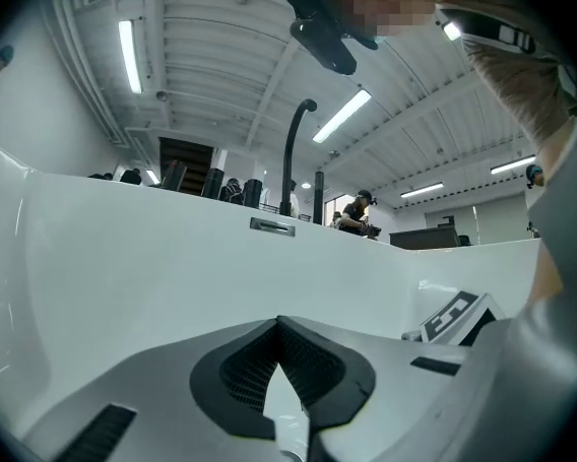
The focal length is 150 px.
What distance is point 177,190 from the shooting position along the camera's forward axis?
29.9 cm

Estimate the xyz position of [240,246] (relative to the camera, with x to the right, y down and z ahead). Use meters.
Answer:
(-0.103, 0.032, 0.317)

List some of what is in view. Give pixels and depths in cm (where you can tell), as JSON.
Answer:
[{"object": "overflow plate", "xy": [271, 225], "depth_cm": 35.6}, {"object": "stopper", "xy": [293, 461]}, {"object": "tall black faucet", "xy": [287, 161], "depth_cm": 44.2}]

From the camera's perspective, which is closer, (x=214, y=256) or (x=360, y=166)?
(x=214, y=256)

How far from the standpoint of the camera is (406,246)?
0.972 meters

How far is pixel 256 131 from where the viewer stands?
2.738m

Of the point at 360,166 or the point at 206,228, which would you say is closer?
the point at 206,228

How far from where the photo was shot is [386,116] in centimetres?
200.9

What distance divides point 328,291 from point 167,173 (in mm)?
507

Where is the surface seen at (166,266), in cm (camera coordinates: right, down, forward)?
(-23.7, 6.7, 24.3)

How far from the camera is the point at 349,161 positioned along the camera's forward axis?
3.395 metres

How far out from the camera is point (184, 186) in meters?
3.480

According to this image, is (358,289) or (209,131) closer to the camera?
(358,289)

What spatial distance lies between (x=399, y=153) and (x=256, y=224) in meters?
3.848

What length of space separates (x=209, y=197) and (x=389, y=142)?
11.702ft

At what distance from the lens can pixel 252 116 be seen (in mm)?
2367

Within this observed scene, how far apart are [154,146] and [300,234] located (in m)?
4.357

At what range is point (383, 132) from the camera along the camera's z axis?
2.204 metres
